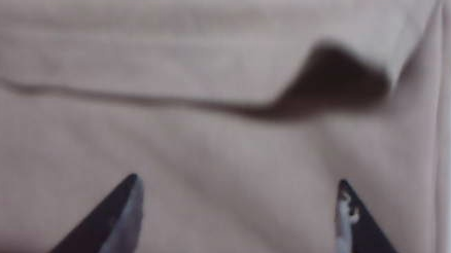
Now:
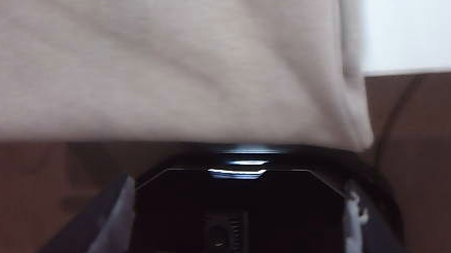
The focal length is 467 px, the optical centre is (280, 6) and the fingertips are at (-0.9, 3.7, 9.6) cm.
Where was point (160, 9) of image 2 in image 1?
[249, 176]
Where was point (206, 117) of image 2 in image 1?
out of view
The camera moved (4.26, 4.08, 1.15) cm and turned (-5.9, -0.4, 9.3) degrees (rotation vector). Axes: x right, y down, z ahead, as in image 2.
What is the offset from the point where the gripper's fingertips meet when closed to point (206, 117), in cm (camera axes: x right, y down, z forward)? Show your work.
Same point in image 1: out of view, so can't triangulate
Estimated depth ≈ 15.4 cm
Right of the camera = (x - centre x) * depth / focal length = (206 - 280) * 15.4 / 467 = -2.4 cm
Down from the camera = (y - centre y) * depth / focal length = (117 - 6) * 15.4 / 467 = 3.7 cm
Offset = (right, down, depth) - fingertips = (-2.4, 3.7, 15.4) - (-0.9, 3.7, 9.6) = (-1.5, 0.0, 5.8) cm
Between the fingers? no
